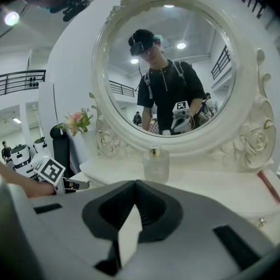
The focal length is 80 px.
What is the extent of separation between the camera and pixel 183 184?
0.180 m

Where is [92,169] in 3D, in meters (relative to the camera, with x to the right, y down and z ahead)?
(-0.195, 0.124, 0.297)

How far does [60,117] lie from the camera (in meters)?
0.749

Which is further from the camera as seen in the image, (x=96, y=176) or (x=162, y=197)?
(x=96, y=176)

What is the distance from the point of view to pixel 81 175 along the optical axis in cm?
41.0

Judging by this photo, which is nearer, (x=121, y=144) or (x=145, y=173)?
(x=145, y=173)

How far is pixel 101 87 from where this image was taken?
284 millimetres

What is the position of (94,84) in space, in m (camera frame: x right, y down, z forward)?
(-0.191, -0.238, 0.285)

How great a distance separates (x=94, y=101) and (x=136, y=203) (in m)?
0.390

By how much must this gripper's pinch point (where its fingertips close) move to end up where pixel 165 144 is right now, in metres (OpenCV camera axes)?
(0.085, -0.039, 0.115)

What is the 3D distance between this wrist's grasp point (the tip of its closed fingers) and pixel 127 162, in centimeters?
22.4

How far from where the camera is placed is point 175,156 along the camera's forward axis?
21.3cm

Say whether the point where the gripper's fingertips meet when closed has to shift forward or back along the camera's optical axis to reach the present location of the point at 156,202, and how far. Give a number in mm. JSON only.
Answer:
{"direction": "back", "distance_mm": 41}

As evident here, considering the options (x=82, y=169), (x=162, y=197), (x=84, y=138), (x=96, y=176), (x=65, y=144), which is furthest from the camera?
(x=65, y=144)

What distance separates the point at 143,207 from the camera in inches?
3.25

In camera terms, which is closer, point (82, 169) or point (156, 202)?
point (156, 202)

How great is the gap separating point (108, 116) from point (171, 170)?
28.4cm

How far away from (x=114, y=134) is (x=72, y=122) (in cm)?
21.2

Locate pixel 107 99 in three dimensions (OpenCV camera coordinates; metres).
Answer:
(-0.128, -0.164, 0.294)

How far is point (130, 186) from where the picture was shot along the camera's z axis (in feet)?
0.295

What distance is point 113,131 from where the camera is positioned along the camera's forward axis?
0.316 metres

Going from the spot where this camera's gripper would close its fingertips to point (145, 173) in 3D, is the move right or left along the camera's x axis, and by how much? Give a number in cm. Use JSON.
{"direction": "right", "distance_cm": 3.0}

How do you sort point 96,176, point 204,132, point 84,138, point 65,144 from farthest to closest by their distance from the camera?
1. point 65,144
2. point 84,138
3. point 96,176
4. point 204,132

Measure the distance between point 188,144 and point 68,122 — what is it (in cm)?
47.3

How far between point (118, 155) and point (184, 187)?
0.273 m

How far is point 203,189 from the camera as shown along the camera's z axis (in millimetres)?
151

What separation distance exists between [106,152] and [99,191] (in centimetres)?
33.8
